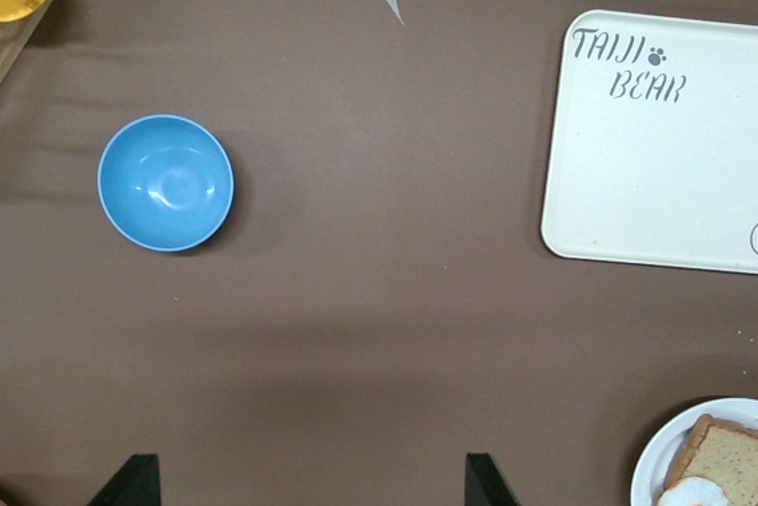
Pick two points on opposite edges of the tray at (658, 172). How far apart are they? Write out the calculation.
Real size ~ 26.4 cm
Opposite edges: (654, 263), (675, 19)
Size in pixels = sqrt((675 - 654)**2 + (263 - 19)**2) = 245 px
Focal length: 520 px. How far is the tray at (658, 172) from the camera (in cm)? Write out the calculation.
Distance = focal length * real size / size in pixels = 520 * 26.4 / 245 = 56.0 cm
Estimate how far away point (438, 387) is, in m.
0.59
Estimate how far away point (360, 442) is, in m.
0.59
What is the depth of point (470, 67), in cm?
55.3
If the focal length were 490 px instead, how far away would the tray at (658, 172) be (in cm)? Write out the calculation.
Distance = focal length * real size / size in pixels = 490 * 26.4 / 245 = 52.8 cm
